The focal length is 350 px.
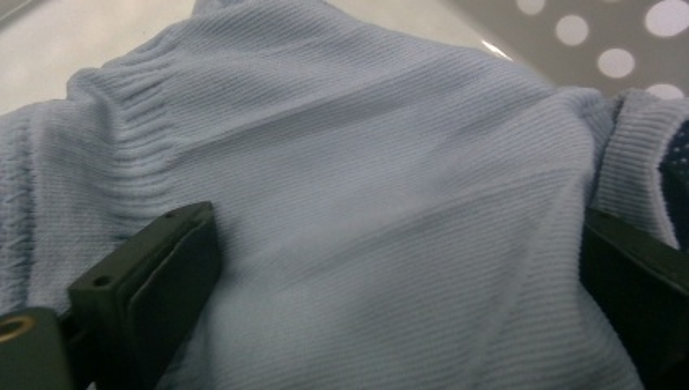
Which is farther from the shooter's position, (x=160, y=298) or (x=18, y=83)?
(x=18, y=83)

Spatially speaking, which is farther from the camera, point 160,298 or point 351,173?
point 351,173

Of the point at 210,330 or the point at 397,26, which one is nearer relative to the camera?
the point at 210,330

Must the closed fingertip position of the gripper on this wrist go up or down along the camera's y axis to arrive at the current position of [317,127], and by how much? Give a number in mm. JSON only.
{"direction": "up", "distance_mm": 25}

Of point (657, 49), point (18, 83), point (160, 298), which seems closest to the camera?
point (160, 298)

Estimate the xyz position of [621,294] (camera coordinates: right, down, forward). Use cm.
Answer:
(5.5, 2.0, 6.9)

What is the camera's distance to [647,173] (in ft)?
0.248

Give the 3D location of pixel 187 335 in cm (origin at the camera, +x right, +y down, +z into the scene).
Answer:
(-3.6, 3.3, 8.2)

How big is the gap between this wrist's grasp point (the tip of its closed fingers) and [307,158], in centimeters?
3.2

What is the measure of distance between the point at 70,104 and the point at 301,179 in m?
0.066

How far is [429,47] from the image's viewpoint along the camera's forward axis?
3.73 inches

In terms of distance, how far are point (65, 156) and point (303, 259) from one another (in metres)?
0.067

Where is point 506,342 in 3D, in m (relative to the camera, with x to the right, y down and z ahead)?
(0.033, 0.030, 0.070)

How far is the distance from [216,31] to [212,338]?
3.25 inches

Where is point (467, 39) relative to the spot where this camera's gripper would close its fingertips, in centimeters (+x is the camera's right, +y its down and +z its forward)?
(3.3, -6.1, 1.0)

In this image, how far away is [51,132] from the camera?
8.9 cm

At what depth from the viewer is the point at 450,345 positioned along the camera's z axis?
0.236ft

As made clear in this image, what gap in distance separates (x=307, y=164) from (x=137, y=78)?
55 millimetres

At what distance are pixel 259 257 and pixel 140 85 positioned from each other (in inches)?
2.35

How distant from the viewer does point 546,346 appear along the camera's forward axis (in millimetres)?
69

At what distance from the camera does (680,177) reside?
7.3 cm

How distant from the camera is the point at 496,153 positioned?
84 millimetres

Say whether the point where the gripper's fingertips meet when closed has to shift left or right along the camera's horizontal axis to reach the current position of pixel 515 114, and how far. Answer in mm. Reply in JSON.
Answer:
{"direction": "right", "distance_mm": 33}

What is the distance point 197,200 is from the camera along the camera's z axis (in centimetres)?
9.4

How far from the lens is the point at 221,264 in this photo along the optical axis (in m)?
0.091

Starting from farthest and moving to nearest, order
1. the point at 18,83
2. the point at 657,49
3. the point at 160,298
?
the point at 18,83 → the point at 657,49 → the point at 160,298
